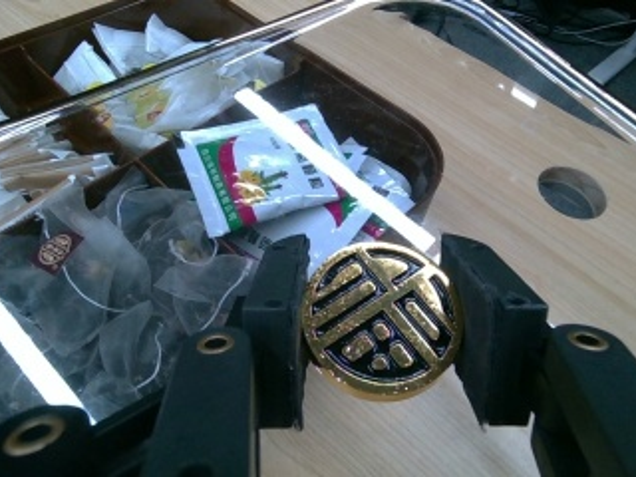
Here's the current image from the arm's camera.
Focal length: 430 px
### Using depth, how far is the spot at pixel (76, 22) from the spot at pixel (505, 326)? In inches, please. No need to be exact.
13 inches

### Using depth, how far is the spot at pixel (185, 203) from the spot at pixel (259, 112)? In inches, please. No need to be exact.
3 inches

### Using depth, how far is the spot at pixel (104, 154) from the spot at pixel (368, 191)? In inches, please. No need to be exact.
5 inches

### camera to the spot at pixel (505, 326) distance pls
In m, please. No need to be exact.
0.07 metres

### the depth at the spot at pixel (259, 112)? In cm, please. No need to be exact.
26 centimetres

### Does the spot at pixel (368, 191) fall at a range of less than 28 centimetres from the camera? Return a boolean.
true

